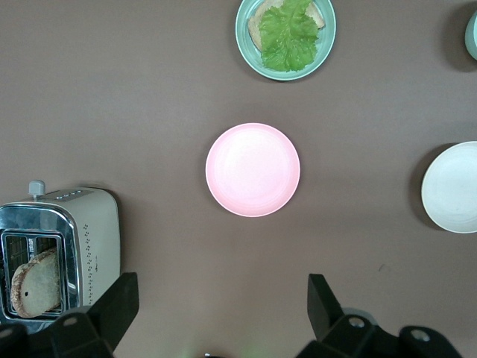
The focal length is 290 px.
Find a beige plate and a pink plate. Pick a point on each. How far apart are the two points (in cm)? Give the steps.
Beige plate: pixel (452, 188), depth ≈ 60.8 cm
Pink plate: pixel (253, 171), depth ≈ 62.8 cm
Offset across the image ≈ 42.3 cm
Depth offset = 62.8 - 60.8 = 2.0 cm
Total distance = sqrt(offset across the image^2 + depth offset^2) = sqrt(42.3^2 + 2.0^2) = 42.3 cm
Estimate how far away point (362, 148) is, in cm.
61.8
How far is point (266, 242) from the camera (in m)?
0.655
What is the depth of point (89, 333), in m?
0.101
